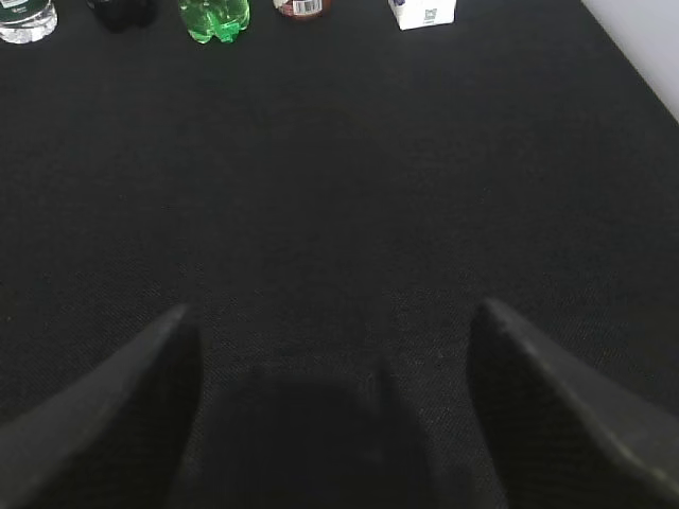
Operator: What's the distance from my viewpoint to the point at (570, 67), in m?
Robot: That's 0.402 m.
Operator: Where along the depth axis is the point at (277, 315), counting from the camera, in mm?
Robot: The camera is 283 mm from the point at (277, 315).
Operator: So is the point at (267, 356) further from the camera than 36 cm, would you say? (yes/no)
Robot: No
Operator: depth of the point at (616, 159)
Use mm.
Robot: Roughly 344 mm.
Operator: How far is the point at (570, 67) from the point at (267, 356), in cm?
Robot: That's roughly 31.6 cm.
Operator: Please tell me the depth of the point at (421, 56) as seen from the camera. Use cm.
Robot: I'd say 41.6 cm.
